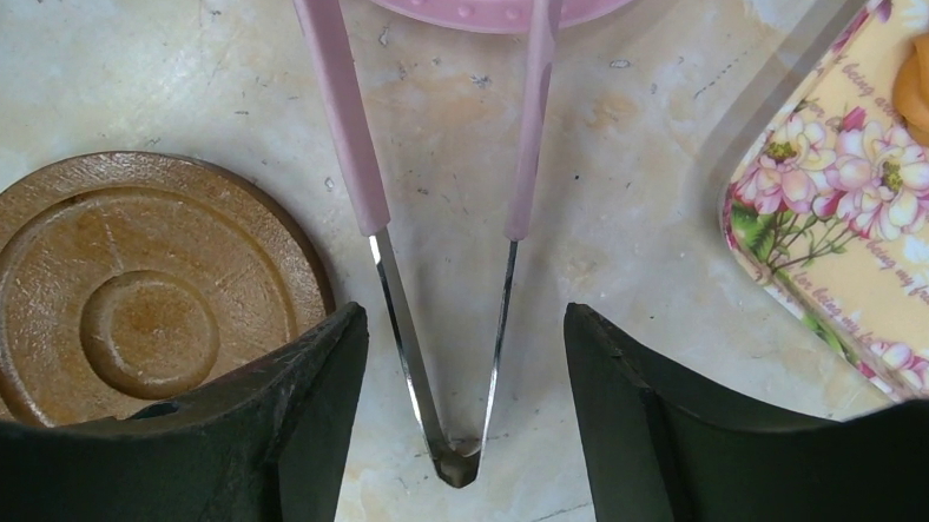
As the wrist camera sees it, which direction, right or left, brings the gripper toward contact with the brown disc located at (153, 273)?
Left
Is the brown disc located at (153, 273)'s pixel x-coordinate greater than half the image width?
No
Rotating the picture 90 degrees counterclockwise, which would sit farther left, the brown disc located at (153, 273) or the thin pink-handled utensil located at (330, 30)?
The thin pink-handled utensil
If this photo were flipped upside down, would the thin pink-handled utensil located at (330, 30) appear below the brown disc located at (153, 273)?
Yes
